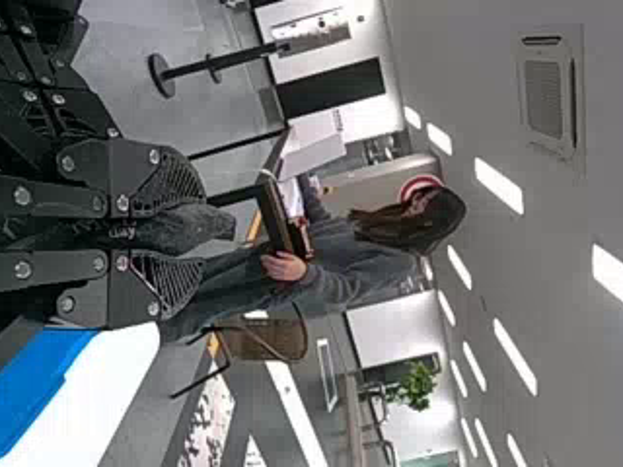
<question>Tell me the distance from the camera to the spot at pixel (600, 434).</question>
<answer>3.53 m</answer>
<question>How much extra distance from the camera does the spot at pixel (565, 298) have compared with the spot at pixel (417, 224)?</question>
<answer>1.93 m</answer>
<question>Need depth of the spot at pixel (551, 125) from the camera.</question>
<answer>3.14 m</answer>
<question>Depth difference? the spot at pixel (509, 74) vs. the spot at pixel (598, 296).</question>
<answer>0.64 m</answer>
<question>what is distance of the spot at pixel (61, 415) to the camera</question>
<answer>0.58 m</answer>
